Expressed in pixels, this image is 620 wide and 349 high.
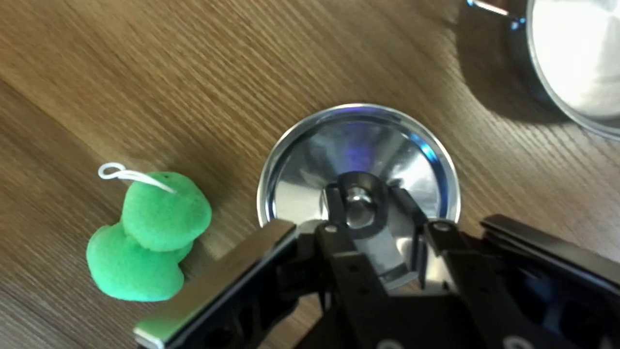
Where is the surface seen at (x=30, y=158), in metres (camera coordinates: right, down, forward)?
(-0.147, -0.009, 0.187)

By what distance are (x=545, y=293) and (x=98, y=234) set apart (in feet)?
0.607

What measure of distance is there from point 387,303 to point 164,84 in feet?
0.474

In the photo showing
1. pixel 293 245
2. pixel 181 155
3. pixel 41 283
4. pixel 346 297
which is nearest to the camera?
pixel 346 297

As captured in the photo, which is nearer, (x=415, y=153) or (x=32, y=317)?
(x=415, y=153)

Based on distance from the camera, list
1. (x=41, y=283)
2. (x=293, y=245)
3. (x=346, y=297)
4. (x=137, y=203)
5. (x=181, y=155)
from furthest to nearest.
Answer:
(x=41, y=283)
(x=181, y=155)
(x=137, y=203)
(x=293, y=245)
(x=346, y=297)

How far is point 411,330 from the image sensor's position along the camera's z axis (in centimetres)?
7.8

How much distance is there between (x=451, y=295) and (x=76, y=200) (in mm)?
190

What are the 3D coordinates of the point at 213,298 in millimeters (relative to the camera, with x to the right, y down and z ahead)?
(-24, 30, 88)

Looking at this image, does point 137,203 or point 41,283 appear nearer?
point 137,203

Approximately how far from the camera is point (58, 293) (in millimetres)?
205

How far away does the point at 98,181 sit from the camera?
7.36 inches

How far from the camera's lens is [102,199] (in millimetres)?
189

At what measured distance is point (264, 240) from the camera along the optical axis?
0.112 meters

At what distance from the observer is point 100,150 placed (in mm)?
183

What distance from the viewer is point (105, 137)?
18.1 centimetres

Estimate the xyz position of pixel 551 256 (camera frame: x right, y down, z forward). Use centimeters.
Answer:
(7.2, 2.4, 10.6)

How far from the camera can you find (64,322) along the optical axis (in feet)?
0.687

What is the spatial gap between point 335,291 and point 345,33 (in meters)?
0.117

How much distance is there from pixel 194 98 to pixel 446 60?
12.0cm

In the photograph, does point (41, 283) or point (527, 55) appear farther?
point (41, 283)

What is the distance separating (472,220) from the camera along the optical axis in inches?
6.95
